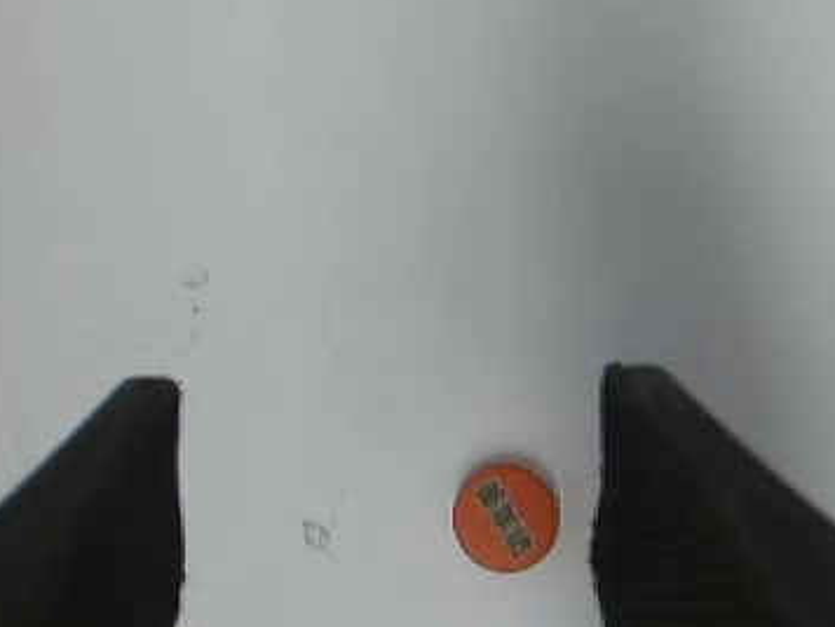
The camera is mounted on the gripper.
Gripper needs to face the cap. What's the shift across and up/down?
Move 3.4 centimetres right and 12.9 centimetres down.
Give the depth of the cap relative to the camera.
Estimated at 31.3 centimetres.
